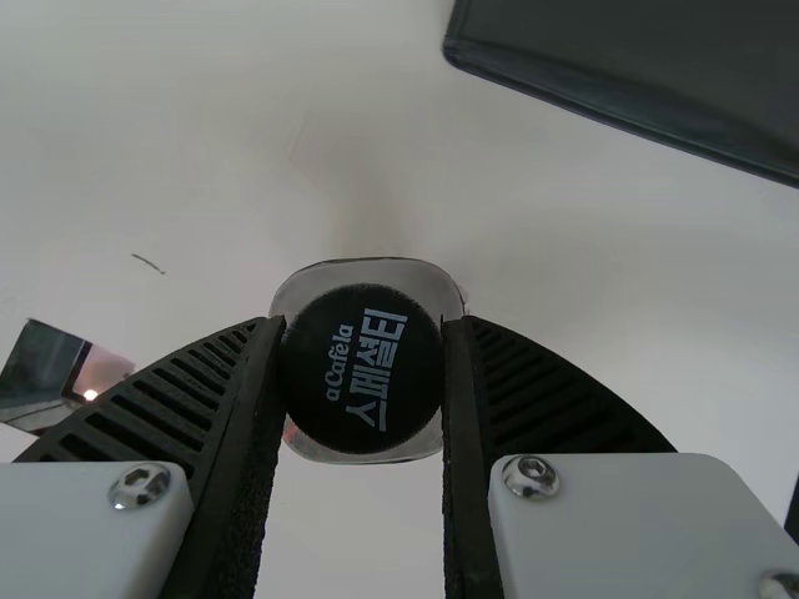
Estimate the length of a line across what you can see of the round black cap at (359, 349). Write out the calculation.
Real size ≈ 3.7 cm
Endpoints: (357, 285), (364, 452)
Size in the image = √((364 - 357)² + (452 - 285)²) = 167 px
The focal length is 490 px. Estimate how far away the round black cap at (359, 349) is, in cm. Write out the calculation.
Distance = focal length × real size / size in the image = 490 × 3.7 / 167 = 10.9 cm
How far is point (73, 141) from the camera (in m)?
0.294
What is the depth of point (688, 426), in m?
0.283
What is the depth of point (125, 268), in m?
0.286
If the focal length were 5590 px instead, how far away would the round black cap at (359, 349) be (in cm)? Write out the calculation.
Distance = focal length × real size / size in the image = 5590 × 3.7 / 167 = 123.9 cm
